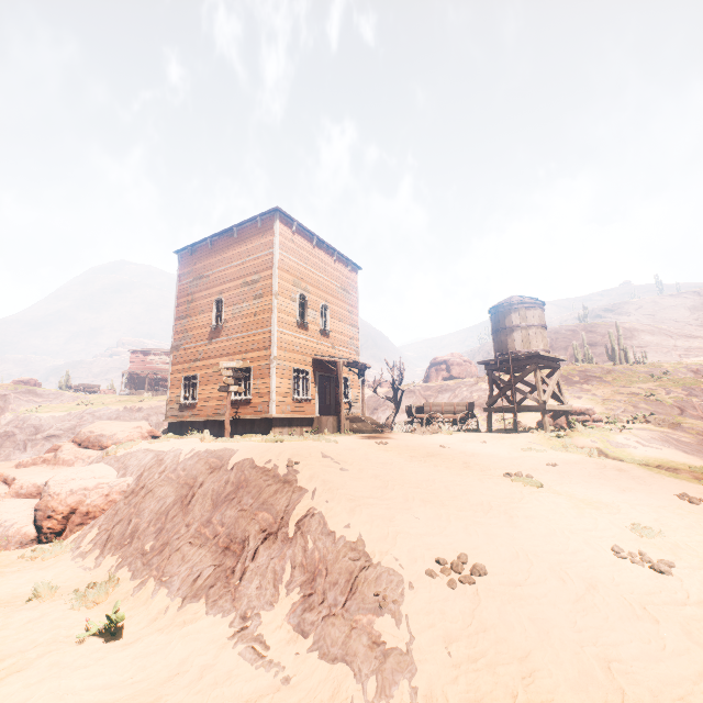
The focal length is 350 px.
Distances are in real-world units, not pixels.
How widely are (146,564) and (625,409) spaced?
2660 cm

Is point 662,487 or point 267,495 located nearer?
point 267,495

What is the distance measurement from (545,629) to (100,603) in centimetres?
693

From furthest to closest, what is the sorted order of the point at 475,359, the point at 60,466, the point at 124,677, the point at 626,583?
the point at 475,359, the point at 60,466, the point at 626,583, the point at 124,677

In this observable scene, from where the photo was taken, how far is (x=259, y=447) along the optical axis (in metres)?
9.41

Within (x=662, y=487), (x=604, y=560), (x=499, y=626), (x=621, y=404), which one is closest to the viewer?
(x=499, y=626)

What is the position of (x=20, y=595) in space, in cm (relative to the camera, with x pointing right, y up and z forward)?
(-598, -442, 635)

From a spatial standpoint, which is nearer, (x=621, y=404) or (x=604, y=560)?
(x=604, y=560)

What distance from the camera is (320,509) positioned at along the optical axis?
20.9ft

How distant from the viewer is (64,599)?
592 cm

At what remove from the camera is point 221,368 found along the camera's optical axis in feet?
49.3

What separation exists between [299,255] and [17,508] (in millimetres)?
14627

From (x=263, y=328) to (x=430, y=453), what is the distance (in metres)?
9.57

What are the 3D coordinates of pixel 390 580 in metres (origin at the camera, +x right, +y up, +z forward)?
(0.52, -3.05, 4.68)

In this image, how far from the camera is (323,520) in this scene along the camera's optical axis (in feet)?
19.9

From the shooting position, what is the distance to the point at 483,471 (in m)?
9.88

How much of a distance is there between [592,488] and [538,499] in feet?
7.32

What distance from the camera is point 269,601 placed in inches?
198

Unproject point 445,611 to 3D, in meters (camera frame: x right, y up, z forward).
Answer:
(1.11, -3.06, 4.14)

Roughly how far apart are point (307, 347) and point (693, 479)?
15.3m

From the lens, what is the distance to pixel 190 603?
5480mm

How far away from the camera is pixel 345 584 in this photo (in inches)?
191

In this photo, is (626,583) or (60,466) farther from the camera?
(60,466)
